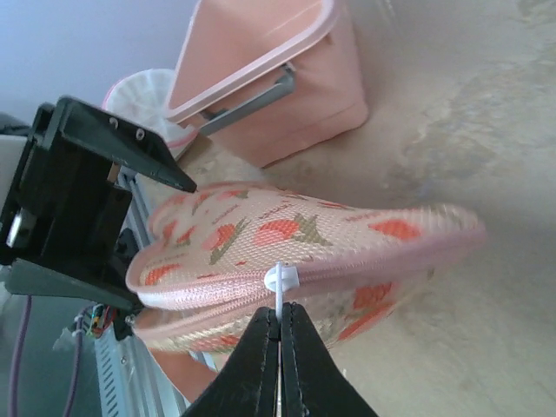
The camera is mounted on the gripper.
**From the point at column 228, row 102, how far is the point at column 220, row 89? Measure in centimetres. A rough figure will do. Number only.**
2

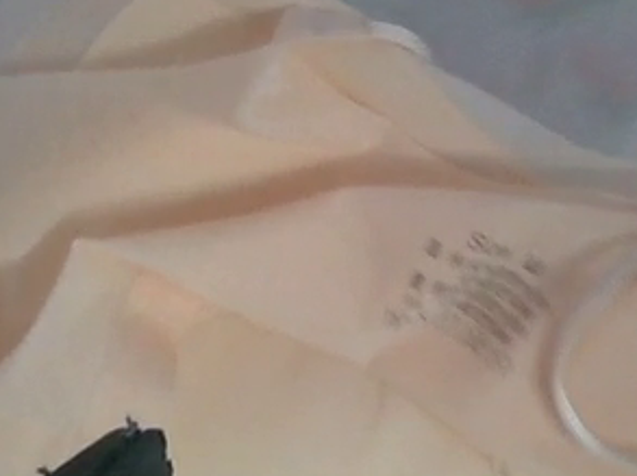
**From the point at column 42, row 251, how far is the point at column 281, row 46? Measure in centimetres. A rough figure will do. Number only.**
7

